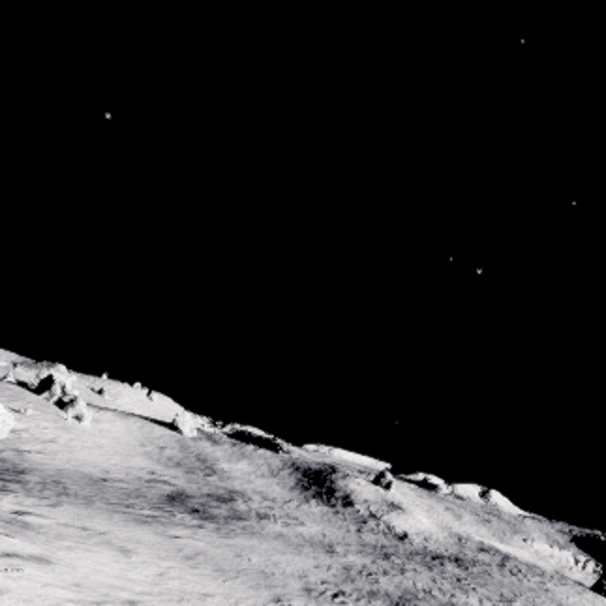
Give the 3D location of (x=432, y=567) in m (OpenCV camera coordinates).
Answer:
(10.58, 22.02, 45.67)

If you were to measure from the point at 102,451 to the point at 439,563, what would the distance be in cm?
3173

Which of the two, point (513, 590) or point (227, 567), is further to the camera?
point (513, 590)

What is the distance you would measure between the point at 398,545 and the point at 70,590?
46.8 m

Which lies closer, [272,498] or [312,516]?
[312,516]

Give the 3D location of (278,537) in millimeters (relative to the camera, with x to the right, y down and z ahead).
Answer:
(-1530, 16475, 40450)

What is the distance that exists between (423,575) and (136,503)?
793 inches

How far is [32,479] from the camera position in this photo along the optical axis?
35905 mm

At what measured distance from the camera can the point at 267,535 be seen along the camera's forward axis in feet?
131

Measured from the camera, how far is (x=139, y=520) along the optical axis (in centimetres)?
3163

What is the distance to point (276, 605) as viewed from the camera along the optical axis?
22735 mm

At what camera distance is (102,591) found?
52.6 ft

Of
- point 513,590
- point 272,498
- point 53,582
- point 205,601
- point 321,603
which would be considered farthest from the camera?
point 272,498

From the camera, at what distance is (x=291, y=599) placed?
24406 millimetres

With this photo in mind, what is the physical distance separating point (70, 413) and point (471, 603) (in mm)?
45678

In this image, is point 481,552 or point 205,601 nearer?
point 205,601

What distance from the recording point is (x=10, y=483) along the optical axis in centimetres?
3160

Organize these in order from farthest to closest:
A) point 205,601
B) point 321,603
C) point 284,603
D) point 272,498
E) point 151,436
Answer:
1. point 151,436
2. point 272,498
3. point 321,603
4. point 284,603
5. point 205,601

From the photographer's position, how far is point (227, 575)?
82.3 ft

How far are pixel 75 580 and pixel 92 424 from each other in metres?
56.4

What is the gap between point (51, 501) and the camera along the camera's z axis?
94.7 feet

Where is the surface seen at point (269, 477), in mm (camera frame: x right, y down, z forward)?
(-3937, 23198, 77042)

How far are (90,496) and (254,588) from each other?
1509cm
